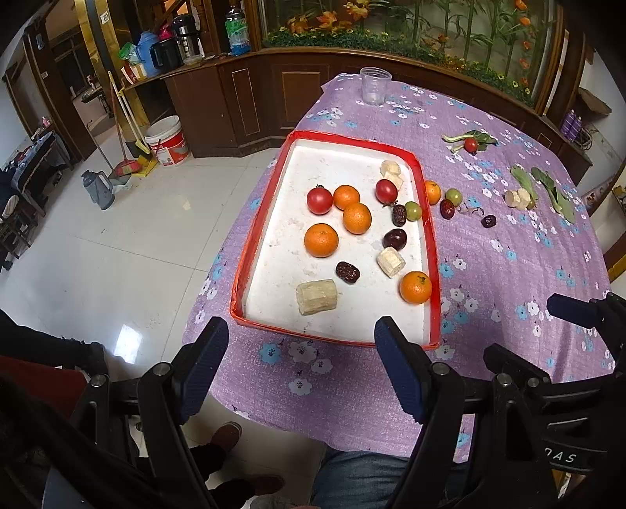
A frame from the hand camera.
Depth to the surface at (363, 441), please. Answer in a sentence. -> The range from the camera to the surface at (363, 441) is 0.6 feet.
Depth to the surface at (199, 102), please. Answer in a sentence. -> The range from the camera to the surface at (199, 102) is 3.9 feet.
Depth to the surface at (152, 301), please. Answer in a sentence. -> The range from the camera to the surface at (152, 301) is 3.6 feet.
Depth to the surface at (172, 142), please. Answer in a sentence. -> The range from the camera to the surface at (172, 142) is 4.8 feet.
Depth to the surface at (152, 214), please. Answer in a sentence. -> The range from the camera to the surface at (152, 214) is 4.6 feet.
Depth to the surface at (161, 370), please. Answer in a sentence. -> The range from the camera to the surface at (161, 370) is 0.2 feet.
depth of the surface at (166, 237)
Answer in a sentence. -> The image puts the surface at (166, 237) at a depth of 4.2 feet.
